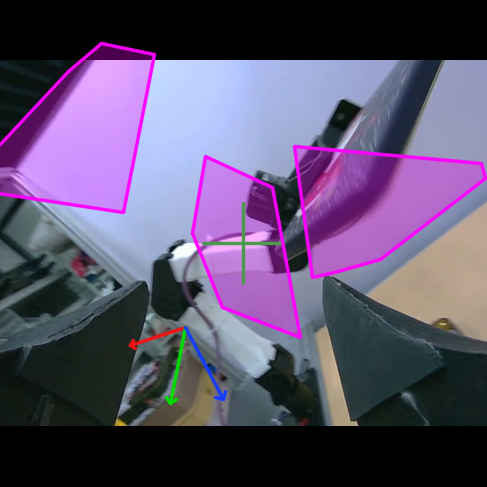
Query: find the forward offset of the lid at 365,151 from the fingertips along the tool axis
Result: 2.8 inches
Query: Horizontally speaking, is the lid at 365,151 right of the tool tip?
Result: Yes
